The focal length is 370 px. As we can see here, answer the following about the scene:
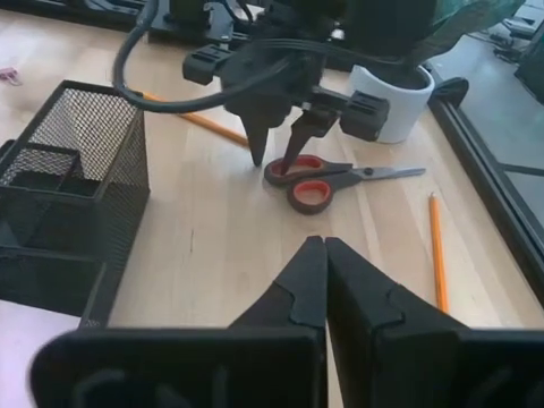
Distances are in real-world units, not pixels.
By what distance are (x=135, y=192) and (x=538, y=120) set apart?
306.1 cm

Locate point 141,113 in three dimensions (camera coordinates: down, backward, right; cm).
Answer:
(-6.1, -25.2, -8.8)

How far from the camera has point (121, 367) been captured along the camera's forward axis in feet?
0.12

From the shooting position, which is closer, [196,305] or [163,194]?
[196,305]

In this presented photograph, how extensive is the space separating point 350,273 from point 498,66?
3.75 meters

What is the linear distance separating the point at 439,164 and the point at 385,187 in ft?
0.33

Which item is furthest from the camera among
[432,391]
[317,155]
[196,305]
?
[317,155]

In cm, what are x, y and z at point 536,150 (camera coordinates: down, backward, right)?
(-33.6, -223.3, 165.4)

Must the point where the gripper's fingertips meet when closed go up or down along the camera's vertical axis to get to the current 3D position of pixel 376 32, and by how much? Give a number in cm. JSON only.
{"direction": "up", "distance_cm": 12.4}

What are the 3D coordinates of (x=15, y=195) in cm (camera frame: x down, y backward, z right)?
(-0.4, -18.7, -12.7)

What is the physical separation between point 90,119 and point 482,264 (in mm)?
360

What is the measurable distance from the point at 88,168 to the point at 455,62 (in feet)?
10.80

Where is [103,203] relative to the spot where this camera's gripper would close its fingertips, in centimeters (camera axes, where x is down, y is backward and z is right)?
(-1.9, -9.7, -10.7)

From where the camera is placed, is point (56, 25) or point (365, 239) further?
point (56, 25)

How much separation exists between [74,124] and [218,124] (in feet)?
0.54

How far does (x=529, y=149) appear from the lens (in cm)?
222.9

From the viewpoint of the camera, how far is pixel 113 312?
0.25m

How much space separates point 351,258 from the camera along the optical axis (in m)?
0.09

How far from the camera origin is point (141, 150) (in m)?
0.27

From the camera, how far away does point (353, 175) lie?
39.0cm

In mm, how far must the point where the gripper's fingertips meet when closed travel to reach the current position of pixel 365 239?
243

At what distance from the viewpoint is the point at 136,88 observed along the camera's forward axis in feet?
1.40

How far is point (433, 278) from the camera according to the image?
325 mm

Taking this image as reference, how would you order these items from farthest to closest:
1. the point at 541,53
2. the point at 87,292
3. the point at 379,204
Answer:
the point at 541,53 → the point at 379,204 → the point at 87,292

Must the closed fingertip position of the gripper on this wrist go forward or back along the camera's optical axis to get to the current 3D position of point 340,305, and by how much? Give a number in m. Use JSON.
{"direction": "back", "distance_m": 0.026}

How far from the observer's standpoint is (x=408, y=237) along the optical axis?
35.3 centimetres

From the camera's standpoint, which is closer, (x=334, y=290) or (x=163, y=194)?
(x=334, y=290)
